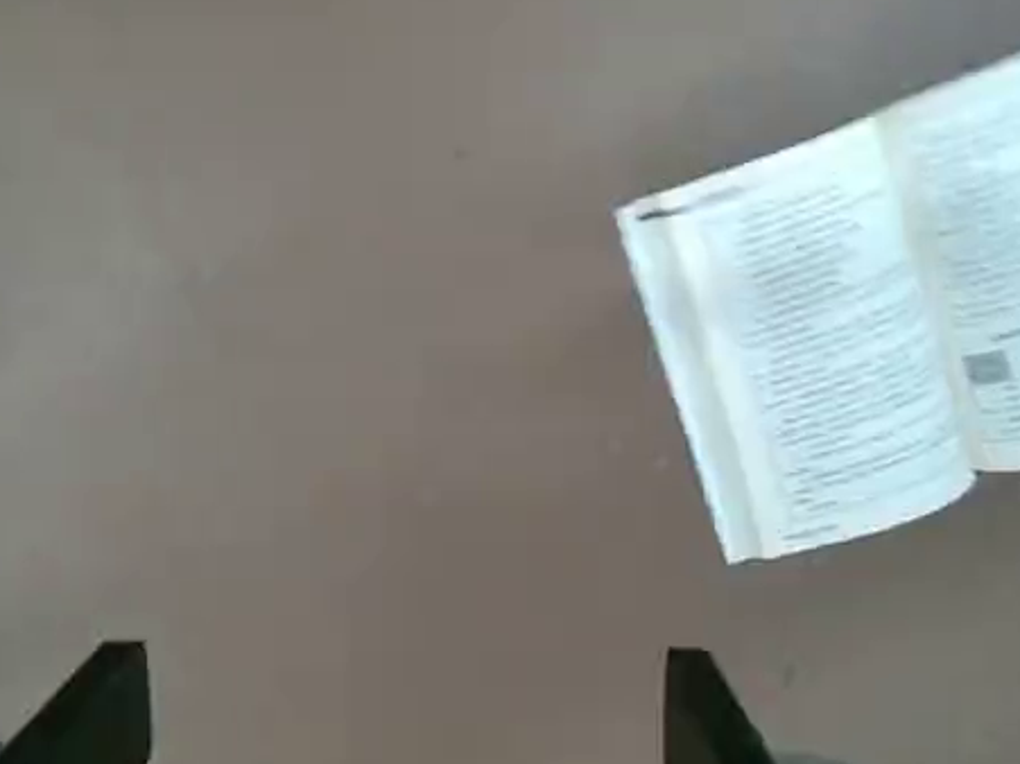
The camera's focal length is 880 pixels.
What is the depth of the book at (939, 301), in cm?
55.6
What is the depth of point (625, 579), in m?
0.56
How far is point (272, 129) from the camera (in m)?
0.49
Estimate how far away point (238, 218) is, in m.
0.50
